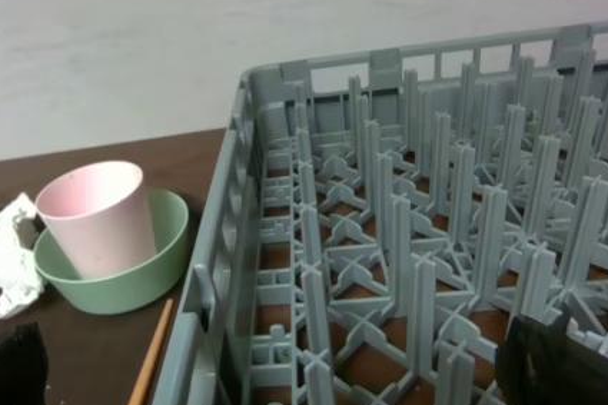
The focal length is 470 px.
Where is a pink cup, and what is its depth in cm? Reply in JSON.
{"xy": [86, 229], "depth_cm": 30.2}
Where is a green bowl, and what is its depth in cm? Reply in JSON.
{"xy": [120, 292], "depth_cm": 31.8}
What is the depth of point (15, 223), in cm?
37.3
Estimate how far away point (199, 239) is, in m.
0.24
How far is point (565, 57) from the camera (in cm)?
46.3
